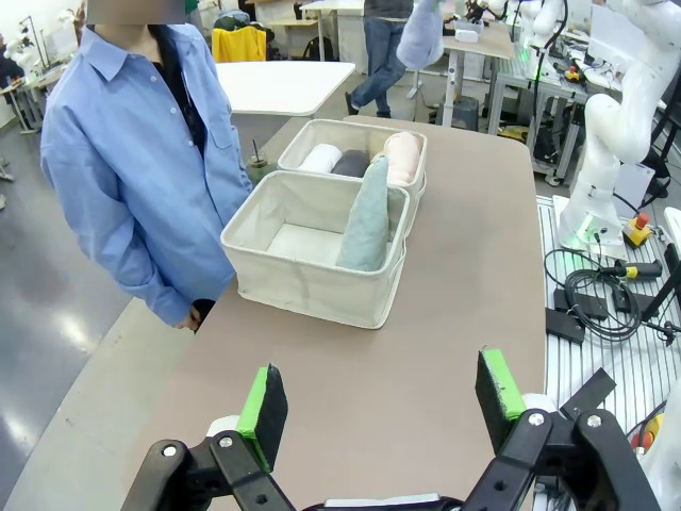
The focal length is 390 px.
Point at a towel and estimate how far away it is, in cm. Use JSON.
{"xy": [365, 238], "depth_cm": 64.2}
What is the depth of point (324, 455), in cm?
49.8
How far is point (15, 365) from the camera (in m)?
1.528
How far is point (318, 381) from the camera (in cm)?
57.9
